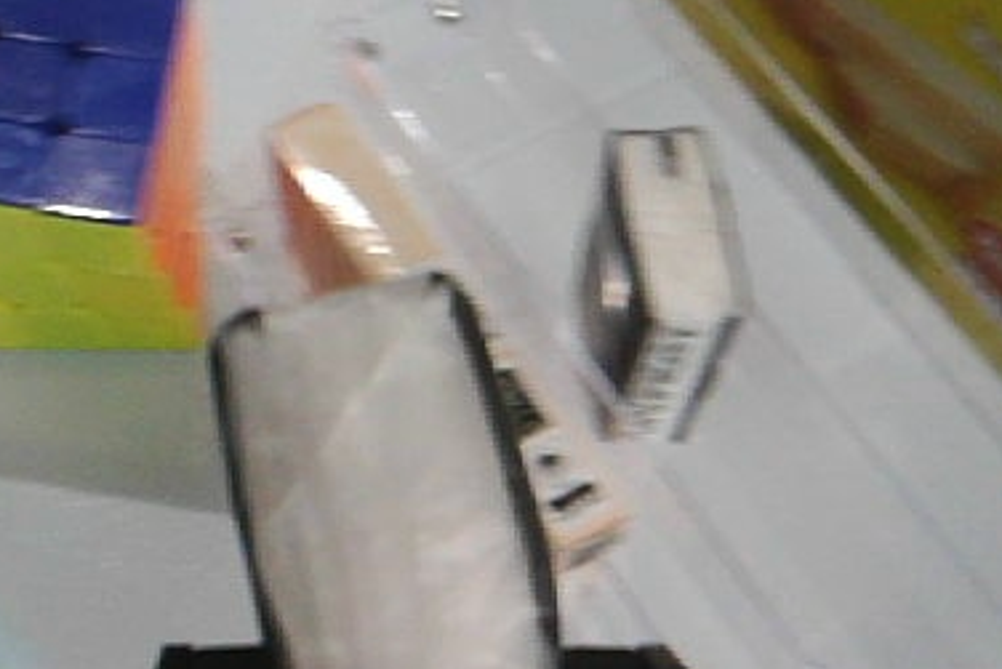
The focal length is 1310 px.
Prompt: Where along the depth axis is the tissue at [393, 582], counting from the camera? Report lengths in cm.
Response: ~9.3 cm.

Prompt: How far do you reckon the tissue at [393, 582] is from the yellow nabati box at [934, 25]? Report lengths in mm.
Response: ~222 mm.

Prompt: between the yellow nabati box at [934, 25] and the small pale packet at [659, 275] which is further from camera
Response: The small pale packet.

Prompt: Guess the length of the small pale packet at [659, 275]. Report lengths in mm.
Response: ~80 mm.

